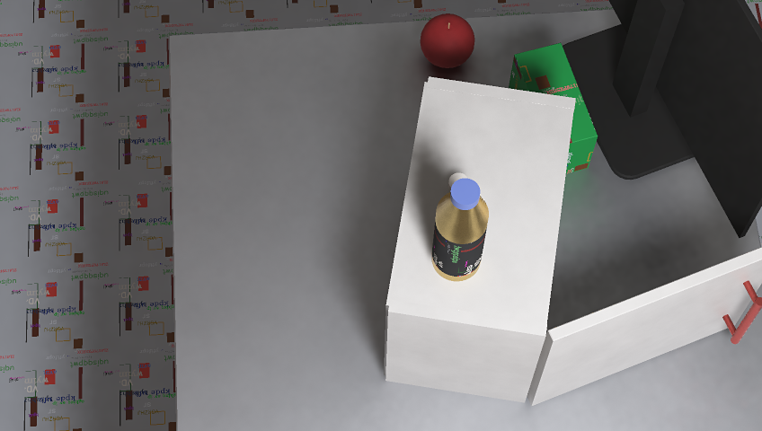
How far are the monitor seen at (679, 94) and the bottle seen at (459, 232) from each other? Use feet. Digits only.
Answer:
1.6
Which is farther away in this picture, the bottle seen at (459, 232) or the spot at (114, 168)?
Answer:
spot at (114, 168)
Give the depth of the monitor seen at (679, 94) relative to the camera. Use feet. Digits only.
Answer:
6.3
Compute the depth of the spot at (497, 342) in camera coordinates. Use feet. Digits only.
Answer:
5.6
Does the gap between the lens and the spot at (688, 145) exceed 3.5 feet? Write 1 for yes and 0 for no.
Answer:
1
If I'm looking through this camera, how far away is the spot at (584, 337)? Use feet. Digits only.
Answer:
5.6
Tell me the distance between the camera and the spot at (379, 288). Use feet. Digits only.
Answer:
6.4
